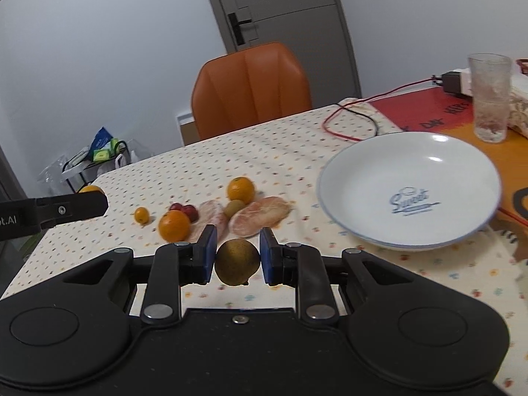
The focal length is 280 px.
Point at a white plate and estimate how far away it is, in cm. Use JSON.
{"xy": [414, 191], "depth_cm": 27.5}
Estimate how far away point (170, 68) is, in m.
1.93
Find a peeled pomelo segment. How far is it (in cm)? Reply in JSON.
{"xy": [264, 213], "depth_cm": 32.4}
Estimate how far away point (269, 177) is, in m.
0.42
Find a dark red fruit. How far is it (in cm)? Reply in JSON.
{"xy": [190, 211], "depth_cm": 37.5}
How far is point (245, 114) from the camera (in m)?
1.15
